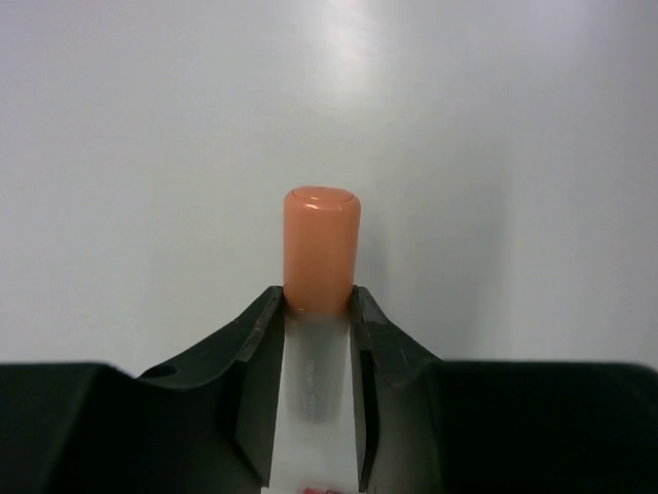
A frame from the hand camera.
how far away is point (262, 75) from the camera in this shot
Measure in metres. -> 0.194 metres
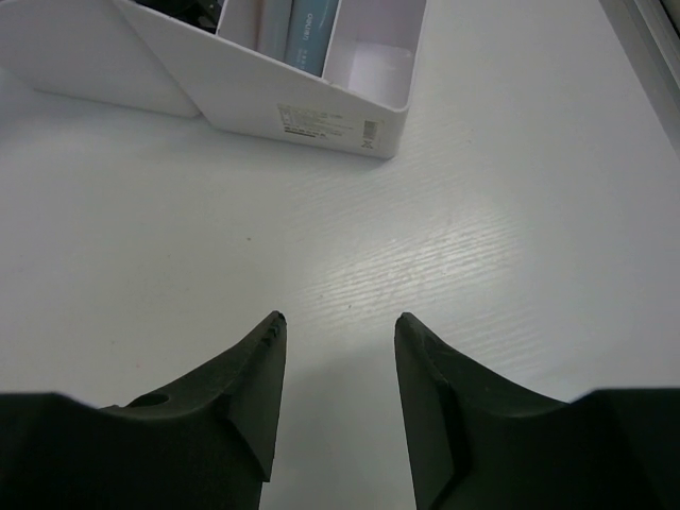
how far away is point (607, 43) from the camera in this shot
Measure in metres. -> 0.314 metres
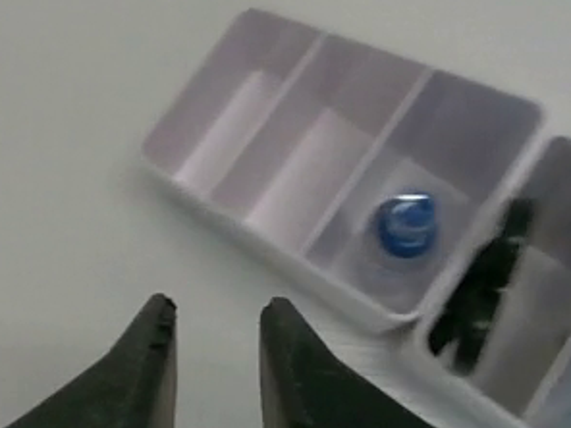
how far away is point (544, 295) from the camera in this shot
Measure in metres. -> 0.386 metres
